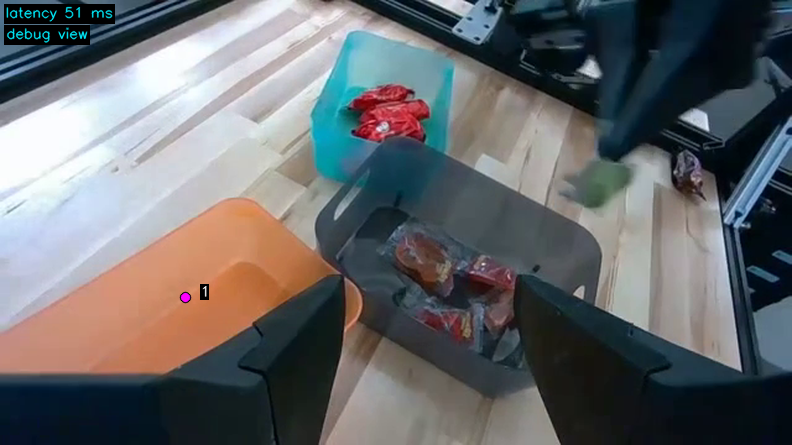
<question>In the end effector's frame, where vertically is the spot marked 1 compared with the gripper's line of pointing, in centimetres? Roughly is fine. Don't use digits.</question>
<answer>ten centimetres down</answer>
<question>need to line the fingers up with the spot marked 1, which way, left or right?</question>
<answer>left</answer>
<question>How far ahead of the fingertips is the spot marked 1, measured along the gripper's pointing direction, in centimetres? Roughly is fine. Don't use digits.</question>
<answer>seventeen centimetres</answer>
